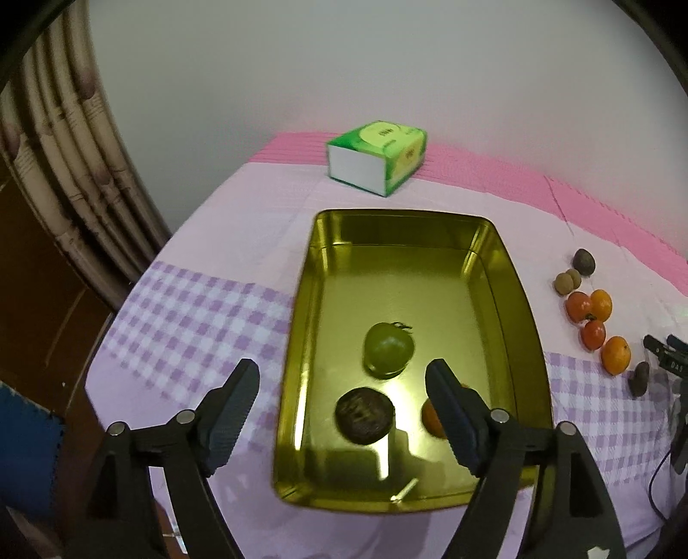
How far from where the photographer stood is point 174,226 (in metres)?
0.916

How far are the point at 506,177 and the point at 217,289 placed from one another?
47.2 centimetres

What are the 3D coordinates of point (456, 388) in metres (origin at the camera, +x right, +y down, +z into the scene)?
(0.041, 0.035, 0.085)

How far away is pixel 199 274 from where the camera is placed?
0.874 feet

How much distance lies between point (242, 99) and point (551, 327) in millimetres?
681

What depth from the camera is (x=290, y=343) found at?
6.46 inches

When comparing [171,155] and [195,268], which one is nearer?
[195,268]

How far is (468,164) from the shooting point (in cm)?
38.9

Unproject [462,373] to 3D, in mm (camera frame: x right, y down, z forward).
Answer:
(96, 65, 190)

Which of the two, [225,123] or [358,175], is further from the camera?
[225,123]

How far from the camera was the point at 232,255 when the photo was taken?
0.919 ft

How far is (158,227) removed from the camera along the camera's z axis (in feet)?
2.878

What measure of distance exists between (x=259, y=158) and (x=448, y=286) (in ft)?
1.308

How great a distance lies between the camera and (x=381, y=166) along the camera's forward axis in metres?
0.297

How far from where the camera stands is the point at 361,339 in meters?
0.214

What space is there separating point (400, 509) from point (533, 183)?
51.6cm

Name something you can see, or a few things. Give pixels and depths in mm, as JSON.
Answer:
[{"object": "green tomato", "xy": [389, 348], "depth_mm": 177}, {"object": "dark round fruit", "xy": [365, 416], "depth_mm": 154}, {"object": "tissue box", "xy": [378, 156], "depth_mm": 289}]

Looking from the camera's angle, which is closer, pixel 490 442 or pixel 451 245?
pixel 490 442
